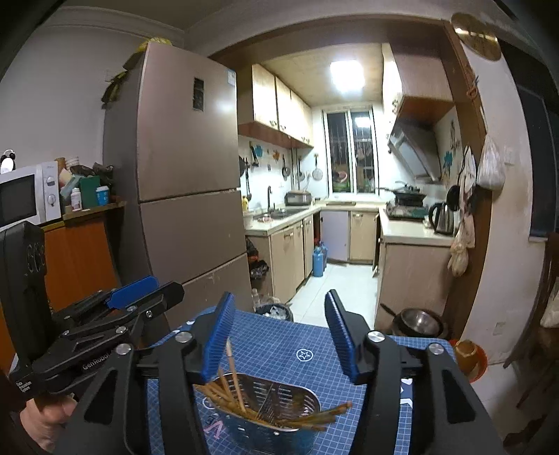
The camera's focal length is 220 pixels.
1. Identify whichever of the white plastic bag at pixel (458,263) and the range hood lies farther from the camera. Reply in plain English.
The range hood is more distant.
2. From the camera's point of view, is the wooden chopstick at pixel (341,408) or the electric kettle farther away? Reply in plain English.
The electric kettle is farther.
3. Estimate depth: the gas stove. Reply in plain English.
It's 1649 millimetres away.
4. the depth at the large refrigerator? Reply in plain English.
The large refrigerator sits about 694 millimetres away.
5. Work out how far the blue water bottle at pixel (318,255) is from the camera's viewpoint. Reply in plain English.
2536 millimetres.
